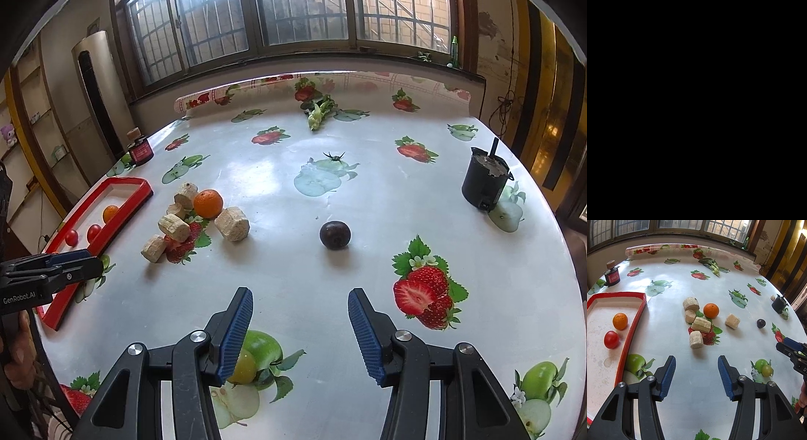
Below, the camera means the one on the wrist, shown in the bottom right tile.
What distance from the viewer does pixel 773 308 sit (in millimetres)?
361

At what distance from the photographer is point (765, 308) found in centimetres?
34.4

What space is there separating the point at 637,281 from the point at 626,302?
4.49 inches

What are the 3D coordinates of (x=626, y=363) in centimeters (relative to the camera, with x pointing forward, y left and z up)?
(14.7, 12.5, -6.0)

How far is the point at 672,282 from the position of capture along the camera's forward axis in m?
0.306

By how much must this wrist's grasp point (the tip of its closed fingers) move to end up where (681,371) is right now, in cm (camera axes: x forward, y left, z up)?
(3.4, 2.4, -3.4)

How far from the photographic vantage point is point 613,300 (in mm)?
214

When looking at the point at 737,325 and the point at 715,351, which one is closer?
the point at 715,351

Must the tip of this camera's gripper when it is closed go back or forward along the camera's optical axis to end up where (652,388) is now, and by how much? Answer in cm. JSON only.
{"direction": "back", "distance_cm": 6.3}

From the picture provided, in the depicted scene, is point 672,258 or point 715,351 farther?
point 672,258

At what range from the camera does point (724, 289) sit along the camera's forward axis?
33.9 cm

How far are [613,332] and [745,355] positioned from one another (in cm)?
26.9

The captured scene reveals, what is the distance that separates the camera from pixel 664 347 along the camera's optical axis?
18.3cm

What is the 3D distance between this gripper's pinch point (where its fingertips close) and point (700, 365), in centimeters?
5.4

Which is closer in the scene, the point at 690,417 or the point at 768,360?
the point at 690,417

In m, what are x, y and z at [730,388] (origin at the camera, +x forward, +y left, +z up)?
(0.070, -0.027, -0.046)

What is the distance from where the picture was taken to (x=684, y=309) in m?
0.228

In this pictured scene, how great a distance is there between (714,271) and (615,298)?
38.8 centimetres

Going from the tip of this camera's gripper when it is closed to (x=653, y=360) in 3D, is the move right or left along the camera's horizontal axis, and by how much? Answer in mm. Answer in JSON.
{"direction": "left", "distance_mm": 75}

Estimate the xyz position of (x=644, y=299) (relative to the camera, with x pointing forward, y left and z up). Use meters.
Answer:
(0.203, 0.116, 0.067)

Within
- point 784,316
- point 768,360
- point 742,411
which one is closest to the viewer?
point 742,411

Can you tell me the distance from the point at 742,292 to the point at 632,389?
42.6cm

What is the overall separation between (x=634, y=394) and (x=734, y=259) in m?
0.751

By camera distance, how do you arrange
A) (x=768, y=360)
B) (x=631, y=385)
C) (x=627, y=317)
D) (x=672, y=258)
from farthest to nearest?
(x=672, y=258) → (x=768, y=360) → (x=627, y=317) → (x=631, y=385)

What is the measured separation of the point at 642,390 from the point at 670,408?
0.101 metres

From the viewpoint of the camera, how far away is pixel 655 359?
16.6 centimetres

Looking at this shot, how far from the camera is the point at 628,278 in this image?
29.5 cm
